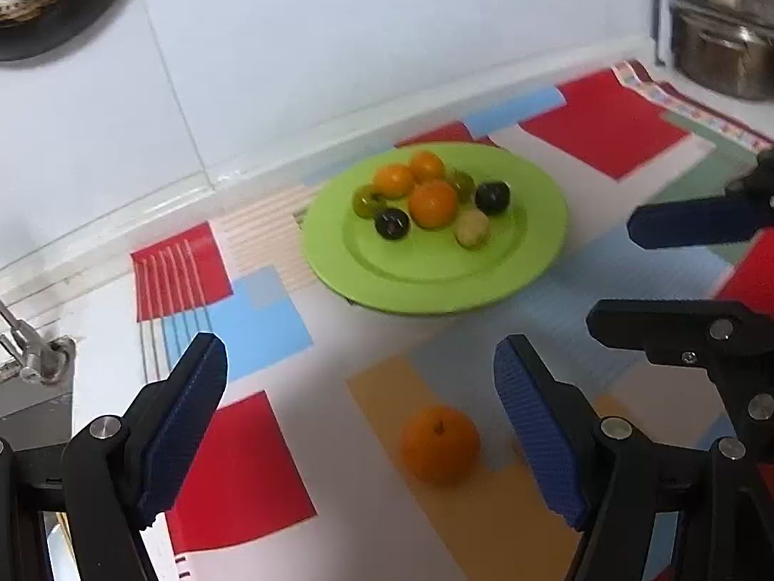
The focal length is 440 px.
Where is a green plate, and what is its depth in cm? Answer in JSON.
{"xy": [422, 274], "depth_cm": 32.2}
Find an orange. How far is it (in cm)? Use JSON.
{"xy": [438, 438], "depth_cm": 19.1}
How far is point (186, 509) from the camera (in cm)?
19.7
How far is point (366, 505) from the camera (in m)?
0.20
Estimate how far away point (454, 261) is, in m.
0.33
